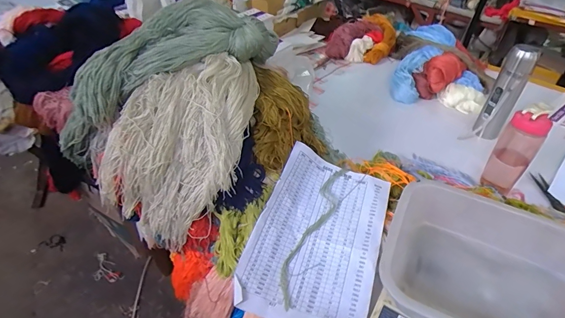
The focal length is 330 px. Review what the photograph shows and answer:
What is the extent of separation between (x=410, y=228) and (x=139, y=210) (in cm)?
44.6

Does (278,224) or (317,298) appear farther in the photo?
(278,224)

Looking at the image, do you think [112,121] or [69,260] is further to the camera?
[69,260]

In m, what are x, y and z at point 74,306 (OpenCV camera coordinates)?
(-0.699, 0.494, 1.148)

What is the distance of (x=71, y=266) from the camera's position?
126.5 cm

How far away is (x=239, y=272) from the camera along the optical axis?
1.677 ft

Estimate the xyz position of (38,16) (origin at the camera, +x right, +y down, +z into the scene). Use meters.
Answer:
(-0.681, -0.400, 0.945)

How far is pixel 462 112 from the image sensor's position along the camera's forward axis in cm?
91.9

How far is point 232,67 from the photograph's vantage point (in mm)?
538

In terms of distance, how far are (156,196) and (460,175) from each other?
1.971ft

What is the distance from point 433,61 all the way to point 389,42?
11.76 inches

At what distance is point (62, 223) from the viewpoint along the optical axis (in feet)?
4.502

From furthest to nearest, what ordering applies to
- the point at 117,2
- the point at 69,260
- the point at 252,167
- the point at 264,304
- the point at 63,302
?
the point at 69,260 → the point at 63,302 → the point at 117,2 → the point at 252,167 → the point at 264,304

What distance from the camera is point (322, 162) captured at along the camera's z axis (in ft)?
2.036

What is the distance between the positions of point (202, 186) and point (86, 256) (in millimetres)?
1032

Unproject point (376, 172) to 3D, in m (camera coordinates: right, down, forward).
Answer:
(0.189, 0.028, 0.651)

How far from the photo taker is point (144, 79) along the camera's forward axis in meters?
0.530

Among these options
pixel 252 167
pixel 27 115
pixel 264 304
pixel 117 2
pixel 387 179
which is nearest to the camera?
pixel 264 304

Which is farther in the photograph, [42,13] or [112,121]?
[42,13]

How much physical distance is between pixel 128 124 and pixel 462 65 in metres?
0.937

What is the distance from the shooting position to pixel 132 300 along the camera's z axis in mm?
1143

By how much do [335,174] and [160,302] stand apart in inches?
34.29

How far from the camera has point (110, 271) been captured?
1.221 metres
